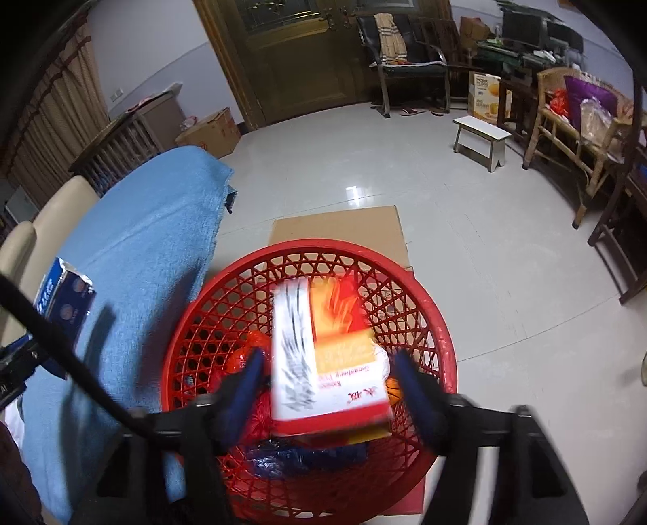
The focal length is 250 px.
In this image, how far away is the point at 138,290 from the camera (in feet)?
0.608

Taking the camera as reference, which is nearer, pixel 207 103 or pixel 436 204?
pixel 436 204

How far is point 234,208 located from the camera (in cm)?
135.0

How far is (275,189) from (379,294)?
1.312 m

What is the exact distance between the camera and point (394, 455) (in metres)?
0.161

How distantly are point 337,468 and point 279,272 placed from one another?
0.207 metres

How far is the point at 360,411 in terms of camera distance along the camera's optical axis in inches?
3.68

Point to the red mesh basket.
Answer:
(436, 335)

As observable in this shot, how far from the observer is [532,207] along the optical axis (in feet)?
2.861

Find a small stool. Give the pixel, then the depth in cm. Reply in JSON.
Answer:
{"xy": [481, 141], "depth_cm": 100.4}

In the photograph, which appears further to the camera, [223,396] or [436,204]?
[436,204]

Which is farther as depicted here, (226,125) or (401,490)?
(226,125)

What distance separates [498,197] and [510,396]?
3.021 ft

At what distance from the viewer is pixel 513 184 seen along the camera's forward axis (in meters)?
0.980

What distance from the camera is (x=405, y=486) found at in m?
0.111

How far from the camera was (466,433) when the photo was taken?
0.055 metres

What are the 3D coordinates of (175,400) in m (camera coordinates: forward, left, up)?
(0.185, 0.144, -0.110)

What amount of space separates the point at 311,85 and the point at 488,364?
8.426 ft

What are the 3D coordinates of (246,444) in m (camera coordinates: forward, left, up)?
(0.199, 0.080, -0.158)
